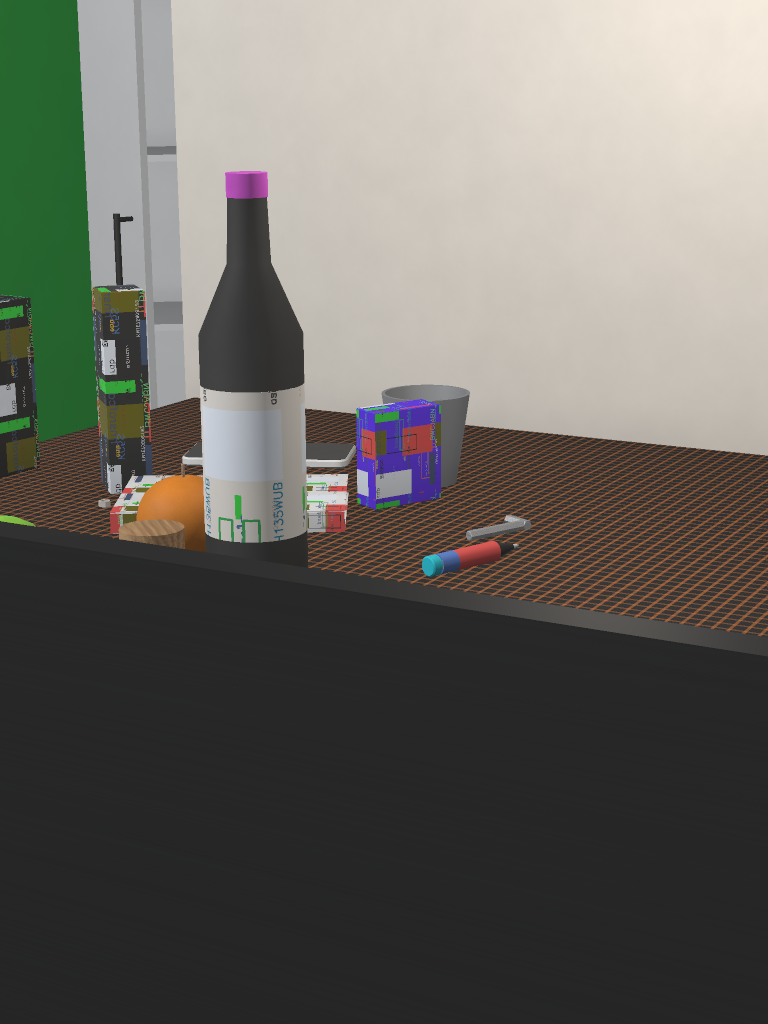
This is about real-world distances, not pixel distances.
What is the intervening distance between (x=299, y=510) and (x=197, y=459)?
1.391 feet

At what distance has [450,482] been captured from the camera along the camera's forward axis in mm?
1623

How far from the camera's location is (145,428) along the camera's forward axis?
1.598m

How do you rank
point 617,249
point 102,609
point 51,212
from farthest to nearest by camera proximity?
point 51,212 > point 617,249 > point 102,609

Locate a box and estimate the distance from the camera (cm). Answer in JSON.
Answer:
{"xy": [122, 384], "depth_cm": 158.2}

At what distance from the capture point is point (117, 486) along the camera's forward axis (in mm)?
1602

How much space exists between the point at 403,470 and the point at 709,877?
926 mm

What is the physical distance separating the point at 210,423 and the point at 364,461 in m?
0.283

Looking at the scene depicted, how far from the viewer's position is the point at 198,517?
134.3 cm

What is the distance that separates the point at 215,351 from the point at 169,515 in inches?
5.74

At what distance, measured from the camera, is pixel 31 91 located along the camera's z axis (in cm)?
198.7

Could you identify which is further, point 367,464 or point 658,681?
point 367,464

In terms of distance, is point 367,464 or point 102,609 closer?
point 102,609

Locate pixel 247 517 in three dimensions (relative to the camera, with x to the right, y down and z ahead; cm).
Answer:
(-9.8, 0.4, 128.5)

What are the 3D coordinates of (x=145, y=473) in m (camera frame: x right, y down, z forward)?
(-0.215, -0.035, 1.608)

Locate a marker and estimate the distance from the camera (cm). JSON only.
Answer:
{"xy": [465, 557], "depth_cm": 135.3}

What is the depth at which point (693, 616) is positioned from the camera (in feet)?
4.075

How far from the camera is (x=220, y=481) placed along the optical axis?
1.286 m

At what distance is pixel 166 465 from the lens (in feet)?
5.626
